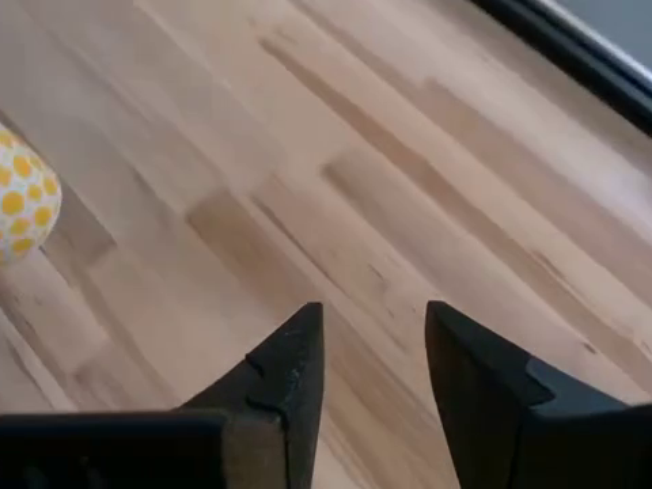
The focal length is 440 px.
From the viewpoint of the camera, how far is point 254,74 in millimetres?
340

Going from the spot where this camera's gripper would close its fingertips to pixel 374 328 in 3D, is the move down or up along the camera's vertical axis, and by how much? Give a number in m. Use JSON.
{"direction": "down", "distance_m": 0.036}

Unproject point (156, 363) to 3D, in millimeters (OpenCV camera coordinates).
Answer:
(-111, 78, 293)

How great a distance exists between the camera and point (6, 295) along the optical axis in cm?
31.2

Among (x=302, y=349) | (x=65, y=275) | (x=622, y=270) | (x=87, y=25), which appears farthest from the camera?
(x=87, y=25)

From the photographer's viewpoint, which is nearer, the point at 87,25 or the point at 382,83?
the point at 382,83

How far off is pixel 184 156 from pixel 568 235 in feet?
0.907

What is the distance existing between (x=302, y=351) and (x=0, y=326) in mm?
319

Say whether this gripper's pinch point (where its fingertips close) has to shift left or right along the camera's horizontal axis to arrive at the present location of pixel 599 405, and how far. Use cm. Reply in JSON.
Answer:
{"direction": "right", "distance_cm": 2.4}

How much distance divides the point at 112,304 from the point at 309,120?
19.0cm

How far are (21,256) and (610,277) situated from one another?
350 millimetres

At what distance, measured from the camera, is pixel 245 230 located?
311 millimetres

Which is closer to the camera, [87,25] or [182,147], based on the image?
[182,147]

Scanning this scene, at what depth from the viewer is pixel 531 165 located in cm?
30.8

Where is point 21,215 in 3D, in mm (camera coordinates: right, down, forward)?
(-147, -14, 216)

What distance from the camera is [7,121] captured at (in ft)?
1.135

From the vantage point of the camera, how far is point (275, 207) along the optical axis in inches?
12.34

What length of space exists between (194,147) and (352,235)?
13.5cm

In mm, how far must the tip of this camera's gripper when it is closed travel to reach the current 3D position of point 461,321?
22

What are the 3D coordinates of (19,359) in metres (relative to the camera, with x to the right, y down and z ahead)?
(-0.206, 0.077, 0.300)

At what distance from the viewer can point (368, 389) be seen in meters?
0.279

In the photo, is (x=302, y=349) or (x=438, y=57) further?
(x=438, y=57)

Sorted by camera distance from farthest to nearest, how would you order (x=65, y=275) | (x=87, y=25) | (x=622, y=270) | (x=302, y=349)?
(x=87, y=25) > (x=65, y=275) > (x=622, y=270) > (x=302, y=349)

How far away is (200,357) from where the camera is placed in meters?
0.292

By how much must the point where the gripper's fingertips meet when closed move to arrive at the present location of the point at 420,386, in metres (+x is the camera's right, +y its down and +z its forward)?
(0.046, 0.071, 0.169)

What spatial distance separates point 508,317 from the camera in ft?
0.932

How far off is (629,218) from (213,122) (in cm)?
30.2
